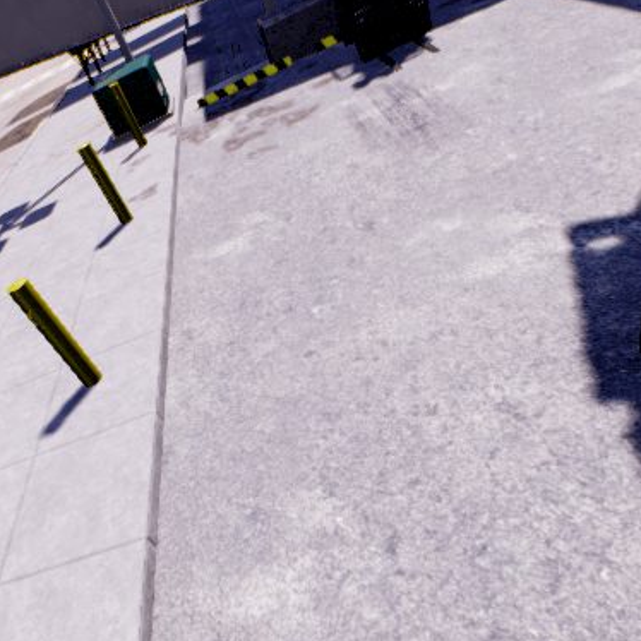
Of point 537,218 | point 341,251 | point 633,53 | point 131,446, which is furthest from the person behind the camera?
point 633,53

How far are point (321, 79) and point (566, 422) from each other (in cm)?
921

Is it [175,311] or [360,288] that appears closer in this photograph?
[360,288]

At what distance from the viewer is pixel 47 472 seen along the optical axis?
4.39 meters

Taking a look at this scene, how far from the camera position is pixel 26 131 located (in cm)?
2051

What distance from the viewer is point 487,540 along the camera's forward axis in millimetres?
3012

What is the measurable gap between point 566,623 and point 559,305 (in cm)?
238

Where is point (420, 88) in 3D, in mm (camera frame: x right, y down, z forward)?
(1394, -3303, 8853)

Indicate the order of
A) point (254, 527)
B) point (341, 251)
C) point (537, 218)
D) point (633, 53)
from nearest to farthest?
point (254, 527), point (537, 218), point (341, 251), point (633, 53)

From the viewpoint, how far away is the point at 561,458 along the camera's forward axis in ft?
10.8

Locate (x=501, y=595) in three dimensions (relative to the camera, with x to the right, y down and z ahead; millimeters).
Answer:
(921, 1418, 2757)

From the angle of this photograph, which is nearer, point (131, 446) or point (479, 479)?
point (479, 479)

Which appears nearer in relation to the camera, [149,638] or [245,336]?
[149,638]

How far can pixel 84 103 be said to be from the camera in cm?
1837

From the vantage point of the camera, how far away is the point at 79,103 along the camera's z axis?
18768 millimetres

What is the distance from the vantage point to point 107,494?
3.96 meters

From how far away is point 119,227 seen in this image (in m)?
8.43

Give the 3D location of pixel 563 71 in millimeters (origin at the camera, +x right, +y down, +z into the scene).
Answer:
(2864, -2924, 7563)

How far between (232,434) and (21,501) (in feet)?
6.21

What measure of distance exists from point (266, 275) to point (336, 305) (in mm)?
1200

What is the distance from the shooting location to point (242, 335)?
5341mm

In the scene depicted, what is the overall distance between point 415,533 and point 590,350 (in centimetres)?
176

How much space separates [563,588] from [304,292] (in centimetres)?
356
